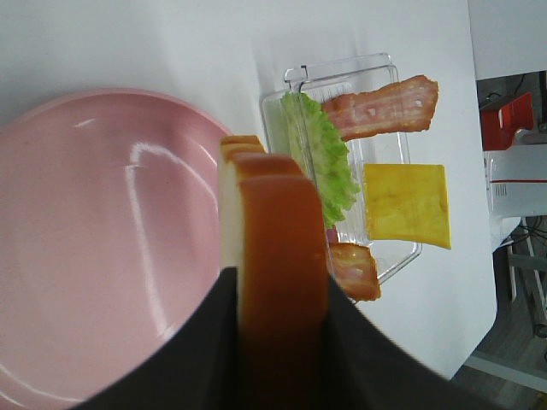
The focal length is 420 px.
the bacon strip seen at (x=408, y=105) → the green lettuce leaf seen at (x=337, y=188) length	0.132m
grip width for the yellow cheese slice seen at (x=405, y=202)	0.081m
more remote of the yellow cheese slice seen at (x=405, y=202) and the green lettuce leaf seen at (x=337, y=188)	the yellow cheese slice
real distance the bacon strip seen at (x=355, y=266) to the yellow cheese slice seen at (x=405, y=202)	0.125m
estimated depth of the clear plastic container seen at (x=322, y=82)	0.394m
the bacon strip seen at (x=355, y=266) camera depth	0.322m
